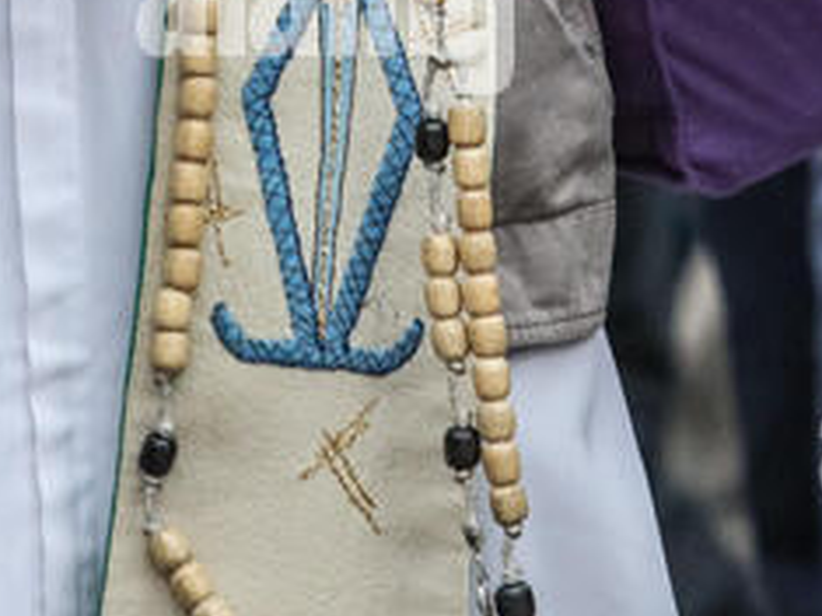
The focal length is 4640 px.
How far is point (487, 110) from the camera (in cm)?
189.3
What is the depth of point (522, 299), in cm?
193.1
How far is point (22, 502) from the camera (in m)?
1.858
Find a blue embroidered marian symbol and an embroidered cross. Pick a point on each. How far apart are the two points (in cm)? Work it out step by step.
Blue embroidered marian symbol: pixel (337, 124), depth ≈ 188.6 cm
Embroidered cross: pixel (344, 463), depth ≈ 188.9 cm
Difference across the image ≈ 13.8 cm
Depth difference = 188.9 - 188.6 = 0.3 cm
Straight-line distance = √(difference across the image² + depth difference²) = √(13.8² + 0.3²) = 13.8 cm
